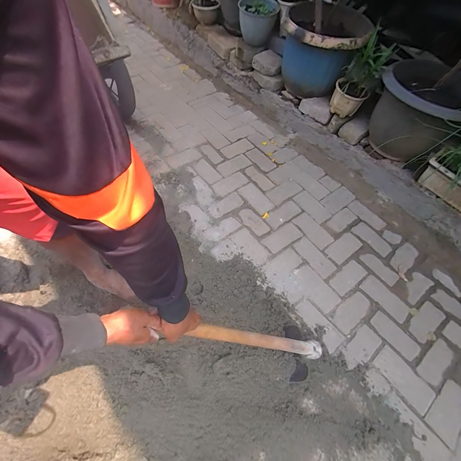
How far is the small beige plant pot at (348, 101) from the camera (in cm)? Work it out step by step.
Edge pixels: (345, 80), (329, 109)
Actual size ~ 18.2 cm
Size in the image = sqrt((345 - 329)**2 + (109 - 80)**2) = 33 px
Focal length ~ 240 px
Depth = focal length * actual size / size in the image = 240 * 18.2 / 33 = 132.4 cm
